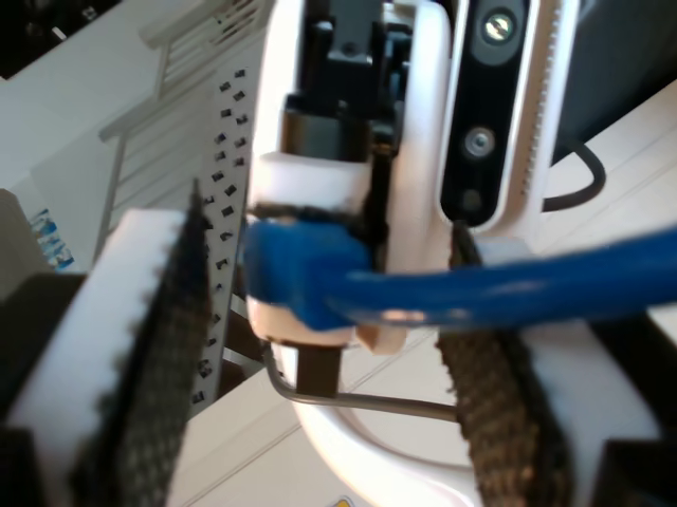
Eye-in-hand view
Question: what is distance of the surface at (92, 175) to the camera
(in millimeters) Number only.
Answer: 4203

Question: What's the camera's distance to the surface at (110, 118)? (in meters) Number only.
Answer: 3.976

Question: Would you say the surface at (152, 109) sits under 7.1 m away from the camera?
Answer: yes

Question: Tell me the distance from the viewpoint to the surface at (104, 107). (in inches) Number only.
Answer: 154.5

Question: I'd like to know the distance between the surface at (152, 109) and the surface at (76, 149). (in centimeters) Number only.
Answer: 55.7

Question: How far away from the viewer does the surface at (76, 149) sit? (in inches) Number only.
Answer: 161.1

